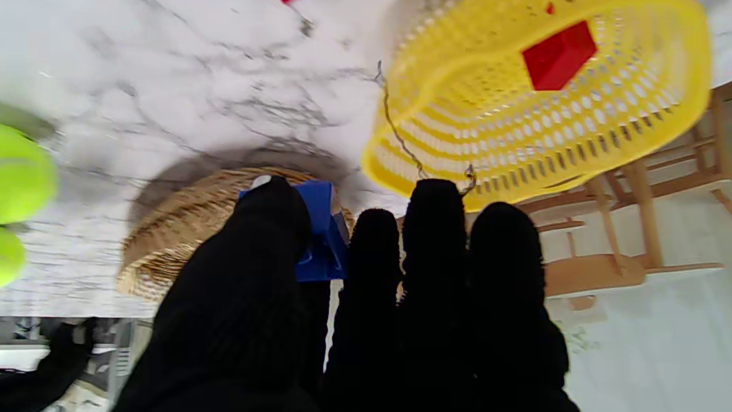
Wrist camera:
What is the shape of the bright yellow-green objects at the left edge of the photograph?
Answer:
They are round.
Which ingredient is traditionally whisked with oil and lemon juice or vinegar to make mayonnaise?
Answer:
Egg yolk.
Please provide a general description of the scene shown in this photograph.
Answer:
A black robotic hand or gripper reaches over a white, marble-patterned surface on which a woven basket, a yellow plastic basket and bright yellow-green balls are placed. A blue object is near the black fingers, and a red object is in the yellow basket. Wooden furniture stands on a pale floor in the background.
What's the camera's distance to the point located at (x=558, y=55)?
Answer:
207 mm.
Compute the norm of the vector from the point located at (x=558, y=55) to the surface at (x=59, y=311).
Answer:
987 mm.
